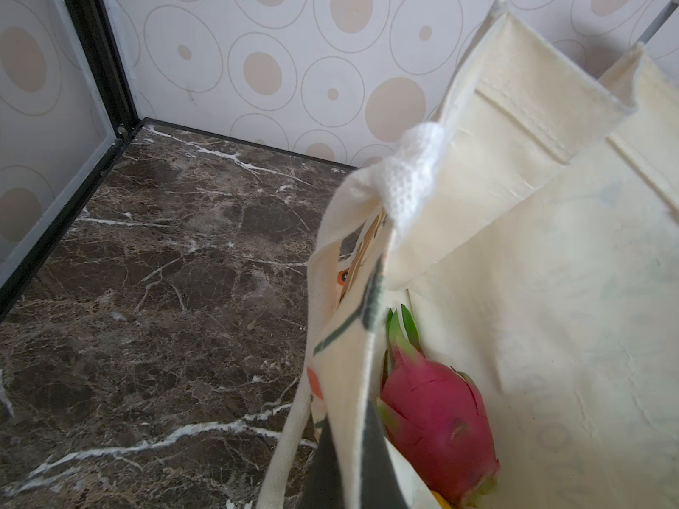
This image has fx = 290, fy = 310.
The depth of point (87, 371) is 0.261 m.
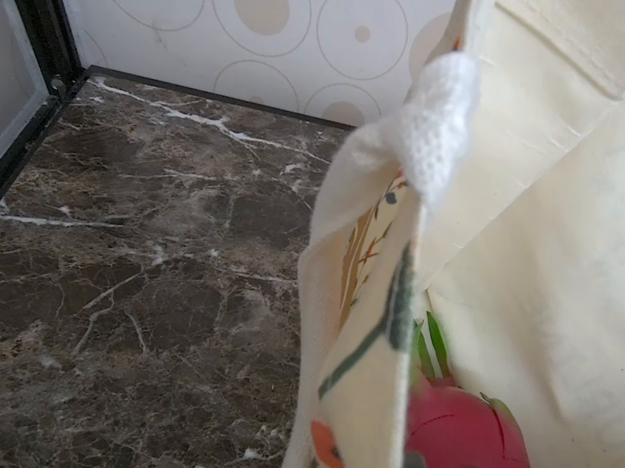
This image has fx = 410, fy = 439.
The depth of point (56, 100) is 0.541 m.
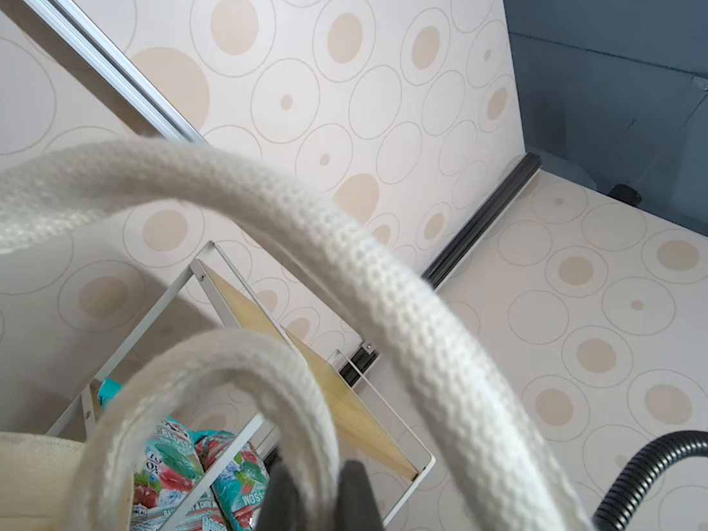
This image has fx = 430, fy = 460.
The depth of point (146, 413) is 0.084 m.
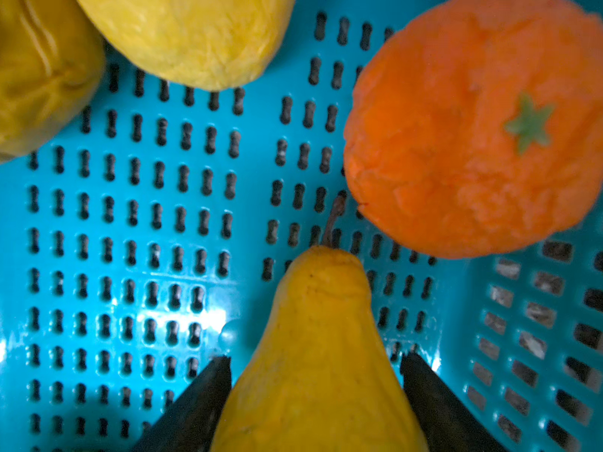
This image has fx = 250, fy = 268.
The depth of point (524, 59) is 0.047 m.
